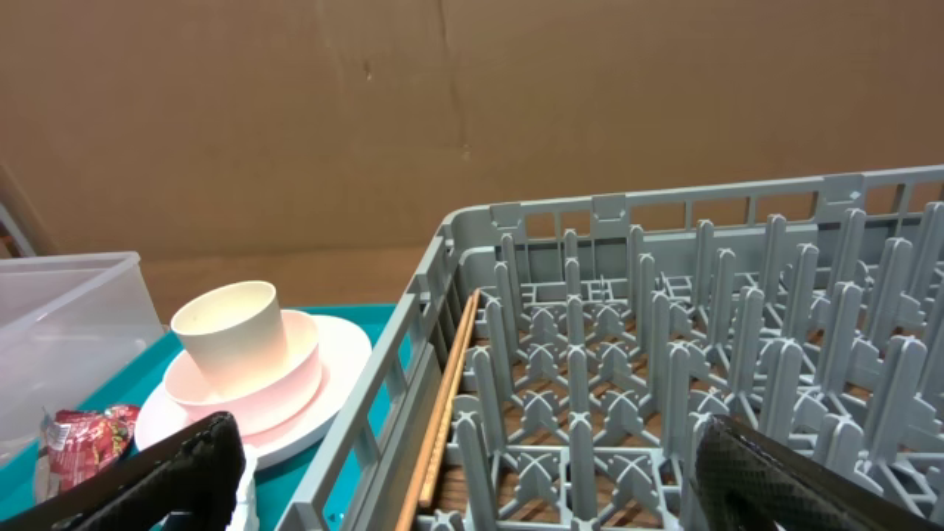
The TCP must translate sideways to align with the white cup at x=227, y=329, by 168 millimetres to the left.
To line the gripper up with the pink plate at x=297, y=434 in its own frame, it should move 121 millimetres to the left and 177 millimetres down.
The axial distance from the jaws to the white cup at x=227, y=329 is 210 millimetres.
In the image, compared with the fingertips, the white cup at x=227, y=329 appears higher.
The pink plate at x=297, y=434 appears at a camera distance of 335 millimetres.
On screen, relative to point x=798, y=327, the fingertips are lower.
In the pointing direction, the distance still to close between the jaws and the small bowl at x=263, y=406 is 193 millimetres.
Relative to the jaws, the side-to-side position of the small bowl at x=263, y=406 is 147 millimetres to the left.
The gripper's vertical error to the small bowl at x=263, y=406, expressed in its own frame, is 162 millimetres down.
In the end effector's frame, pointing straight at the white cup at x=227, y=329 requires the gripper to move down.
